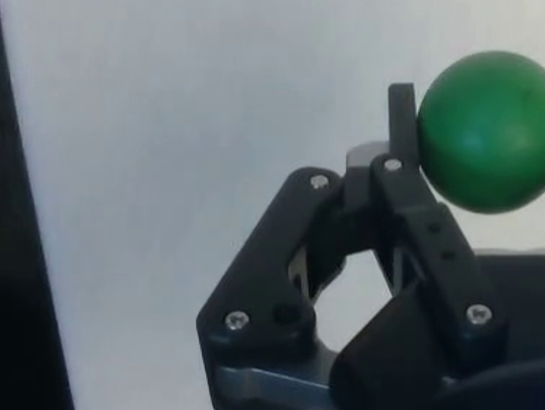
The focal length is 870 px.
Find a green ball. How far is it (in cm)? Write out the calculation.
Pixel: (493, 113)
Edge pixels: (495, 52), (495, 212)
Apparent size = 212 - 52 = 160 px
Real size ~ 3.7 cm
Distance from the camera = focal length * real size / apparent size = 870 * 3.7 / 160 = 20.1 cm
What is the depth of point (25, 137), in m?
0.438
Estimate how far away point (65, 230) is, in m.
0.471
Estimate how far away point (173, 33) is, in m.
0.398
